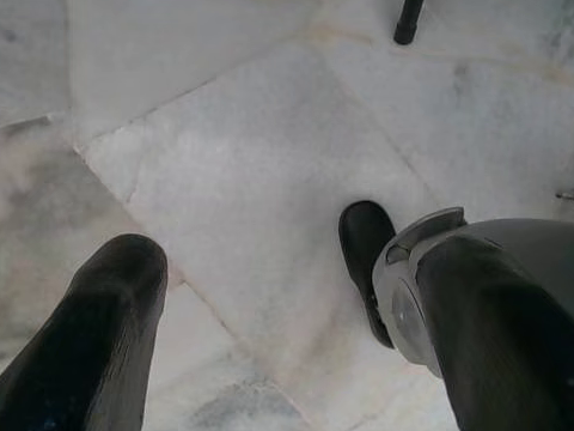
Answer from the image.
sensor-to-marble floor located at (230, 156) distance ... 22.8in.
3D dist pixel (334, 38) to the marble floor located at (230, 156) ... 7.1in.
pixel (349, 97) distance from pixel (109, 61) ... 11.3in.
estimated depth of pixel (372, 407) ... 23.3in.
